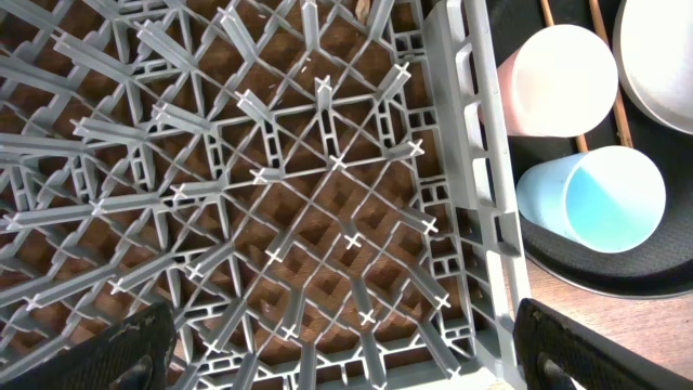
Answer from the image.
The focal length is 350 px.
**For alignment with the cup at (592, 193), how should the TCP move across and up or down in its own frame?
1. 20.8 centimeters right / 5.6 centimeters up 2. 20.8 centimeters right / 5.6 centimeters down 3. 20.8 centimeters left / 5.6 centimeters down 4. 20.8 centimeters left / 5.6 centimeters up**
2

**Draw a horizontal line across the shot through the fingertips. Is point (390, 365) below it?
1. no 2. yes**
2

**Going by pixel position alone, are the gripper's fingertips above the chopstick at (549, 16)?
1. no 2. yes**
1

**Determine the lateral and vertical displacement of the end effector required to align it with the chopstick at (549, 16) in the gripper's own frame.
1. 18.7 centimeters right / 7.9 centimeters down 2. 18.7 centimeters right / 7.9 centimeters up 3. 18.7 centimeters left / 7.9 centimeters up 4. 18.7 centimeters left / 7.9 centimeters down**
2

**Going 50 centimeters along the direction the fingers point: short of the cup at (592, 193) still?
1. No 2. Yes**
1

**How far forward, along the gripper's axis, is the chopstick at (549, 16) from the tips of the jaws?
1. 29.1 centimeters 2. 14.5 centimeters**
1

